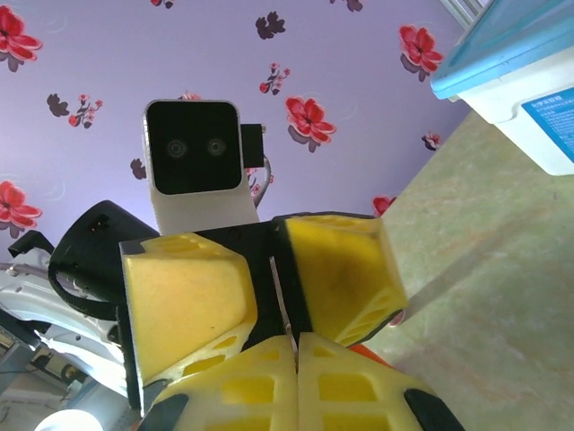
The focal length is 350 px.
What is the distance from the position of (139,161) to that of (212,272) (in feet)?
2.149

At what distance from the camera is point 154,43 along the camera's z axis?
2.100ft

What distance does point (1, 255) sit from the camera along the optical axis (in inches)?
25.63

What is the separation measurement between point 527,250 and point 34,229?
787mm

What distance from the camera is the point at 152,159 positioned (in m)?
0.154

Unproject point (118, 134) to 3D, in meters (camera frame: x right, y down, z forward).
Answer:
(-0.321, -0.154, 0.653)

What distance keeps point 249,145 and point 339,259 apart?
87 mm

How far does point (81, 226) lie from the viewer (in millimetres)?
205

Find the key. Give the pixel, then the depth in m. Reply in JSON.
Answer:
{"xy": [280, 306], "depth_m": 0.160}

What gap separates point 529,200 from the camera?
406 millimetres

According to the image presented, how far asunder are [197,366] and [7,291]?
1.172 ft

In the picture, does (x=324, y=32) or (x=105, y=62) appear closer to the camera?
(x=105, y=62)

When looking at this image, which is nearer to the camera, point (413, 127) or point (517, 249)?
point (517, 249)

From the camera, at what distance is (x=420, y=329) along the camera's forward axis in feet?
1.348

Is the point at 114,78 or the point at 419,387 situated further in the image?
the point at 114,78

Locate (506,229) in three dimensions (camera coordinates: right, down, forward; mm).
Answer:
(255, 16, 407)

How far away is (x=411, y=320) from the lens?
0.433 meters

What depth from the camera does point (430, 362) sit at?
1.209 feet
